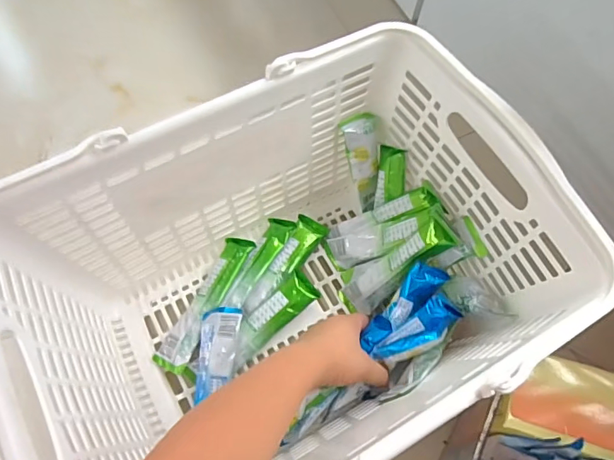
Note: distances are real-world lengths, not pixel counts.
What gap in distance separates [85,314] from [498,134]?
0.428 m

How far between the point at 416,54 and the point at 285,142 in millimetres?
151

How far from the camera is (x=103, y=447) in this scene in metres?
0.384

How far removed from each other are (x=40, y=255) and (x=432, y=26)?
595 millimetres

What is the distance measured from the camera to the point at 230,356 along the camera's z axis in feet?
1.640

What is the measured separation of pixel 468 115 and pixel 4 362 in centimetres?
41.3

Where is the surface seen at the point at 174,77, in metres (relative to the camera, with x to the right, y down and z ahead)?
(-0.189, -0.217, 0.674)

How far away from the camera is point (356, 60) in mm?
447

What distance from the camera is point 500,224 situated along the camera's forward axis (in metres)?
0.439

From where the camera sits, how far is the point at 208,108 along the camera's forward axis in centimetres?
40.7

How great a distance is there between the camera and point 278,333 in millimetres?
531

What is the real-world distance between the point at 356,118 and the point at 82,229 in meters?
0.295

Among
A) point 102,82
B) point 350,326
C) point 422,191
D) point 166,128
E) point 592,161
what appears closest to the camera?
point 166,128

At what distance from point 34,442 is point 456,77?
0.426 meters

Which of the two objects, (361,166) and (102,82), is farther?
(102,82)

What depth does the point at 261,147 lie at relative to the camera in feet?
1.547

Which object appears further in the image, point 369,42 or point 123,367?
point 123,367

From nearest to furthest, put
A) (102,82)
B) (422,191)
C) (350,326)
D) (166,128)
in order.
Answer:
(166,128) < (350,326) < (422,191) < (102,82)

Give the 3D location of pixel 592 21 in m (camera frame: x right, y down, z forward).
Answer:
(0.297, -0.216, 0.492)

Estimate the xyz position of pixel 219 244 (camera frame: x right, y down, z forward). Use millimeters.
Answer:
(-106, 18, 571)

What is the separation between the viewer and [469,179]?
17.90 inches

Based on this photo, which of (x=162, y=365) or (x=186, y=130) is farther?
(x=162, y=365)

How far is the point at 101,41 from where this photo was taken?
0.688 m
